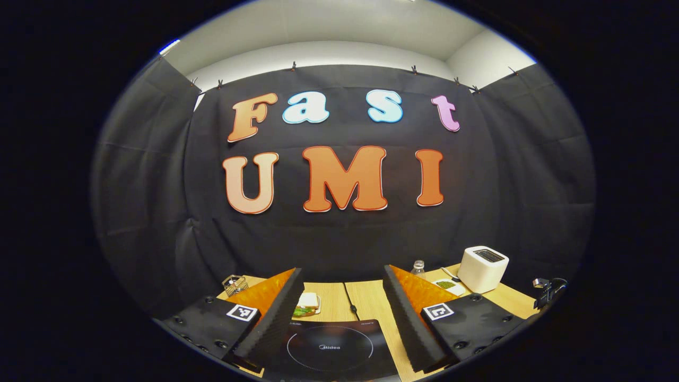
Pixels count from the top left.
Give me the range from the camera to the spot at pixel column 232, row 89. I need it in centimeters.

about 67.0 centimeters

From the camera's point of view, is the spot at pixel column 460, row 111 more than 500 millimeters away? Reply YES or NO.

YES

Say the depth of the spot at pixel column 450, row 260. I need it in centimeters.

about 66.4 centimeters

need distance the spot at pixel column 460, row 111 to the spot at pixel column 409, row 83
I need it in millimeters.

about 348 millimeters

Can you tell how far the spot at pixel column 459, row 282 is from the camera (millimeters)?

about 463 millimeters

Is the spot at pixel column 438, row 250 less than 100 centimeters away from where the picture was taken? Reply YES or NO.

YES

